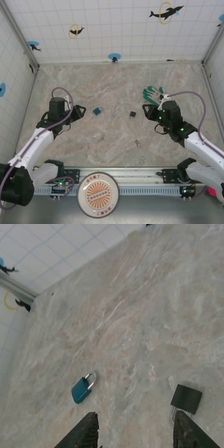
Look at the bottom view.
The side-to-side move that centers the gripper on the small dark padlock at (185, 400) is 6 centimetres to the right.
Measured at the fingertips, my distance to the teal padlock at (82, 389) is 30 centimetres.
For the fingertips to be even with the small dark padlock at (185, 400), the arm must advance 13 centimetres.
